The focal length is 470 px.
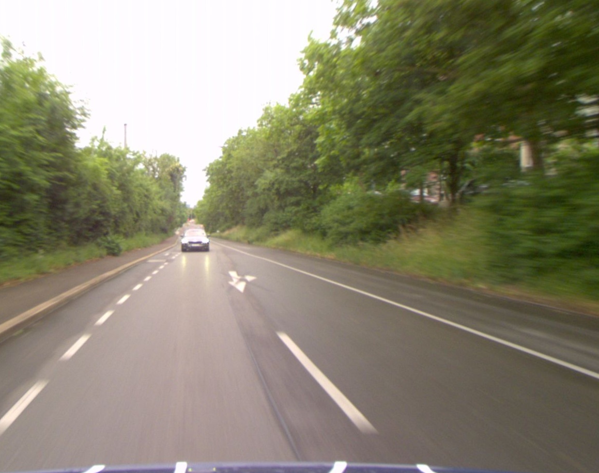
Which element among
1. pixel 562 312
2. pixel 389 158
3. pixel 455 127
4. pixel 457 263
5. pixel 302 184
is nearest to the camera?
pixel 562 312

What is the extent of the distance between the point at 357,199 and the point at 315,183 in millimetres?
5656

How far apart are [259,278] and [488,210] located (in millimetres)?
6101

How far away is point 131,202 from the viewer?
27427 mm

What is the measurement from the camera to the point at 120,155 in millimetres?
24061

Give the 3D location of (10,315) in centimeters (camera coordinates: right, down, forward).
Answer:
(-507, 141, 735)

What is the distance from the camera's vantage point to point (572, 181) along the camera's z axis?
458 inches

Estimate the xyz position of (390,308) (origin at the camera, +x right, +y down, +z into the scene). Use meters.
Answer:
(1.62, 1.39, 9.84)

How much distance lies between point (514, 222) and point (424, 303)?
303 centimetres

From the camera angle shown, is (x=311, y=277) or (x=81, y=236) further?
(x=81, y=236)

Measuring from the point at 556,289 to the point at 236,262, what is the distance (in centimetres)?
1237

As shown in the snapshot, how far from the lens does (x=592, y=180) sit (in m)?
11.5

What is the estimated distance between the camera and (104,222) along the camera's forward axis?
21784 mm

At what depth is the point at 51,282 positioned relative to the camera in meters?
11.6

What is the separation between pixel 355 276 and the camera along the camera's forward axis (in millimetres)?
16656

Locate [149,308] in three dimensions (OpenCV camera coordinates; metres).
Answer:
(-3.03, 1.45, 9.05)

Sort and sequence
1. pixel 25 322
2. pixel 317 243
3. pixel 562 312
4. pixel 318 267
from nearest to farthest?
pixel 25 322
pixel 562 312
pixel 318 267
pixel 317 243

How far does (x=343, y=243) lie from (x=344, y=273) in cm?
718

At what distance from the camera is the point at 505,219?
12772mm

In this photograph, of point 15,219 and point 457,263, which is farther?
point 457,263

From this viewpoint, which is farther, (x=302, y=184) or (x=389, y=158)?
(x=302, y=184)

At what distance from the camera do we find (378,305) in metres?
10.3

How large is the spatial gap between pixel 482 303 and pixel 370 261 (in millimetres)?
7931
